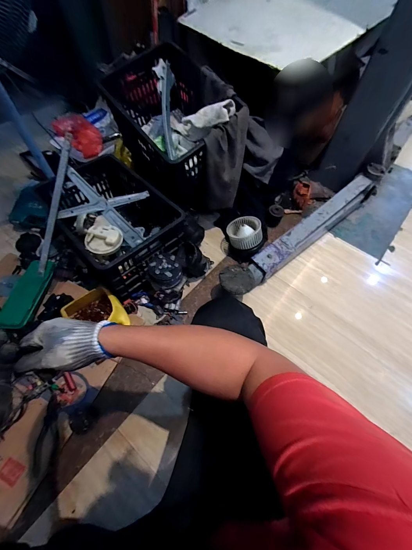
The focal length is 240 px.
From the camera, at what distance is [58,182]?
78.1cm

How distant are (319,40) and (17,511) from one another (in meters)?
1.741

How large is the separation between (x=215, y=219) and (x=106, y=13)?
144.2cm

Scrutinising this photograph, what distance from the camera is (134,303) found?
3.092 feet

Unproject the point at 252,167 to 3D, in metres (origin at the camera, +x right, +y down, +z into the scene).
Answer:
(0.201, -0.467, 1.061)

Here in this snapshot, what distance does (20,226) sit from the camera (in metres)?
1.090

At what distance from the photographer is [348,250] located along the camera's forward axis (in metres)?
1.168

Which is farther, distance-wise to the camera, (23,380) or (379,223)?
(379,223)

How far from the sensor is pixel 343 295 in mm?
1073

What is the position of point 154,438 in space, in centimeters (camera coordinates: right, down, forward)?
(-15.5, 49.0, 73.3)

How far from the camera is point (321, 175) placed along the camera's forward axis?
4.365 feet

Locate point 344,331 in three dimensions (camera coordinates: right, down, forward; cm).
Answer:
(53.9, 22.1, 95.2)

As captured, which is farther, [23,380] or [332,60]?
[332,60]

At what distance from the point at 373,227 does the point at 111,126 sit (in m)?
1.614

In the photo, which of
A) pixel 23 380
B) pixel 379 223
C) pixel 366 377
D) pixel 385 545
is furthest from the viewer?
pixel 379 223

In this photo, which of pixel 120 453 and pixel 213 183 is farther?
pixel 213 183

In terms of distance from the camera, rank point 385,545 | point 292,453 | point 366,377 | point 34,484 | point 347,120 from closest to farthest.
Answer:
point 385,545
point 292,453
point 34,484
point 366,377
point 347,120

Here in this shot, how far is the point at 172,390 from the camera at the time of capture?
79.3cm

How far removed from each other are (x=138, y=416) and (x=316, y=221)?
100.6cm

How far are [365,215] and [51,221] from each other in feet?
4.699

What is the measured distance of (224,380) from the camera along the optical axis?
31.7 cm

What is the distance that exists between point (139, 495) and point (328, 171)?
5.071 feet

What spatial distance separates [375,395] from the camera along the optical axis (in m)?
0.859
